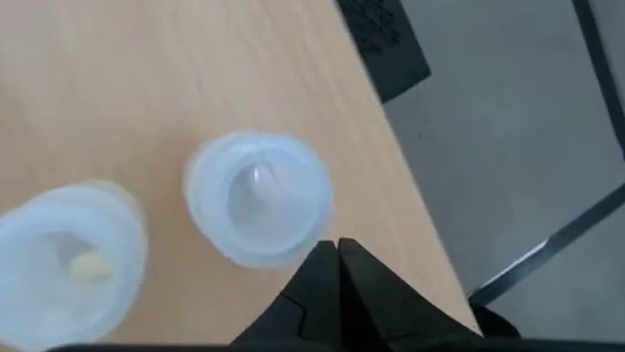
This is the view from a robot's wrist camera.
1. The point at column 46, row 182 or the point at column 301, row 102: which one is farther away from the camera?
point at column 301, row 102
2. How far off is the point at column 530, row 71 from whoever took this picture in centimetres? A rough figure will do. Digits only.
146
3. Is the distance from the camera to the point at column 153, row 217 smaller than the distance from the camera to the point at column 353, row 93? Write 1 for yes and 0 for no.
1
